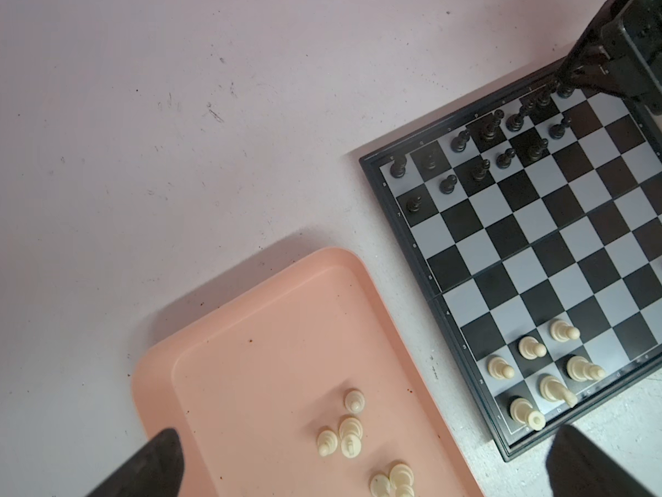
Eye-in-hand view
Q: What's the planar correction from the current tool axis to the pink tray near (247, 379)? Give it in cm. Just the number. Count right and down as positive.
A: -9.0, +13.9
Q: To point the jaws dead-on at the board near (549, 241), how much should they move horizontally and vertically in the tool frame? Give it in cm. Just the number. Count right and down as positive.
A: +15.8, +4.8
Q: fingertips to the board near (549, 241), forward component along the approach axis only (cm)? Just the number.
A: 21.0
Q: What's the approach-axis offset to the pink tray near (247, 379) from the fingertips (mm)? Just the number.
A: 162
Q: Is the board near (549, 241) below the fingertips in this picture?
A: no
